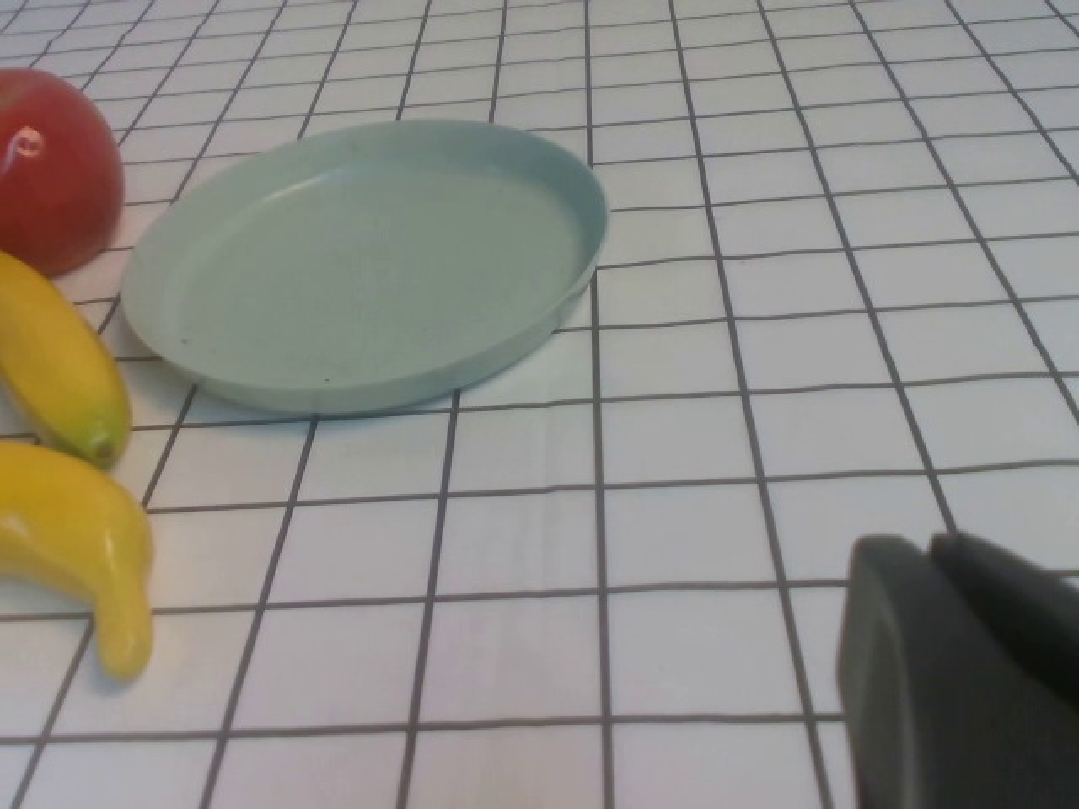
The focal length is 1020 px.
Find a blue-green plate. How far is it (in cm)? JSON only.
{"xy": [363, 253], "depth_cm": 40.2}
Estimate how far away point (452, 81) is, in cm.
52.1
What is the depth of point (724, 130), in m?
0.448
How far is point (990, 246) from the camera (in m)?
0.364
